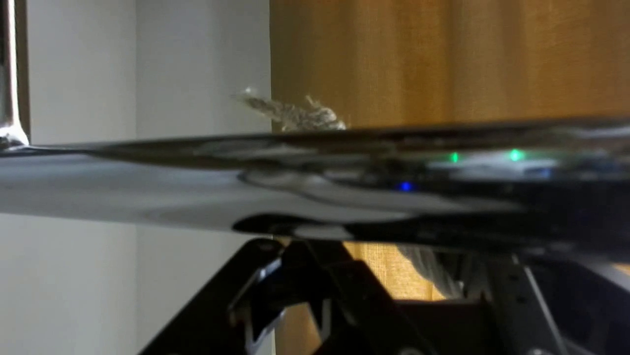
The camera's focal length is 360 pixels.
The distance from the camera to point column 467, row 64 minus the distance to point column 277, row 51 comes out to -0.19 metres.
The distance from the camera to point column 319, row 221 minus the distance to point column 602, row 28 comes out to -0.63 metres.
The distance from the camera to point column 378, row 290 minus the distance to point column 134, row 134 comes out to -1.38 metres.
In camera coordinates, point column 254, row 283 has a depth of 0.10 metres.
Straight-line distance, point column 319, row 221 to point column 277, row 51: 1.00 metres.
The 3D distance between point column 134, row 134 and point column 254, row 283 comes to 1.57 metres.
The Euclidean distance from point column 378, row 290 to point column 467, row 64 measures 0.83 metres.
